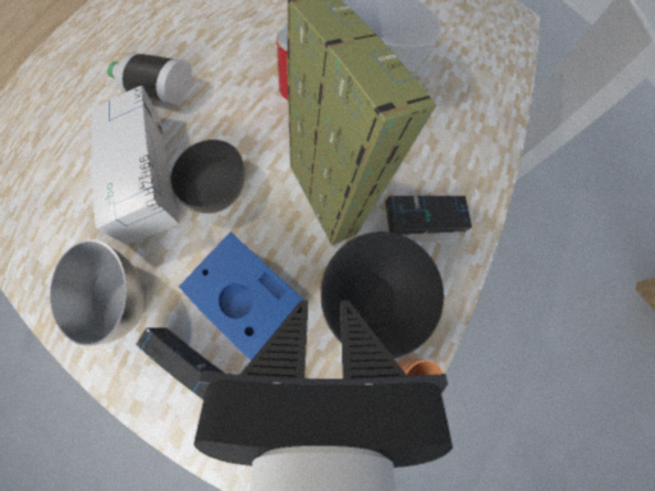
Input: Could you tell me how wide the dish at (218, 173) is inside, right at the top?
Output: 3.6 inches
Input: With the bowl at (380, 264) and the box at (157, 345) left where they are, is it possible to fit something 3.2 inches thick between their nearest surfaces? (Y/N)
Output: Y
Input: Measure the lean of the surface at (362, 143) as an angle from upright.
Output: 0°
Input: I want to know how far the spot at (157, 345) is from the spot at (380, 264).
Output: 10.5 inches
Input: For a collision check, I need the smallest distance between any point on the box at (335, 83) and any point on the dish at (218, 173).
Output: 2.3 inches
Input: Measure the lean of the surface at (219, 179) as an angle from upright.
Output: 90°
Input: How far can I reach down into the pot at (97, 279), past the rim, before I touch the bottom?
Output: 2.8 inches
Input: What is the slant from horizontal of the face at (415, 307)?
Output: 58°
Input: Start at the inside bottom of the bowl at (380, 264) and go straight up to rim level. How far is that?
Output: 2.5 inches
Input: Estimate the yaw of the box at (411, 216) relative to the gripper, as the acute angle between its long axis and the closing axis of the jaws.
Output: 5°
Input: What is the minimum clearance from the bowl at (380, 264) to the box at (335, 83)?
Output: 0.6 inches
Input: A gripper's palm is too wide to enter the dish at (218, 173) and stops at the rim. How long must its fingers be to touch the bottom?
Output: 1.3 inches
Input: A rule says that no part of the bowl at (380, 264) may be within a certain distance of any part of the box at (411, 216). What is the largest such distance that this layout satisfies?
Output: 1.4 inches
